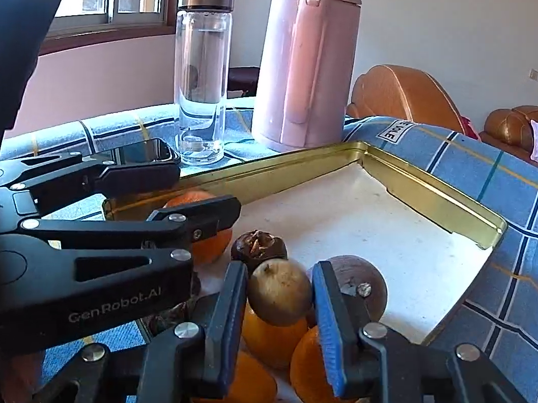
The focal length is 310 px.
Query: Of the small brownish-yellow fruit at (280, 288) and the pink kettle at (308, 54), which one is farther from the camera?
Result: the pink kettle
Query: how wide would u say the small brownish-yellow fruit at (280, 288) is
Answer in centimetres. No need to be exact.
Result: 2 centimetres
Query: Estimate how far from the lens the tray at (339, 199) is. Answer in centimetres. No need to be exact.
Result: 31 centimetres
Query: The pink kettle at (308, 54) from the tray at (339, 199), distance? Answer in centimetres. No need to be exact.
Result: 16 centimetres
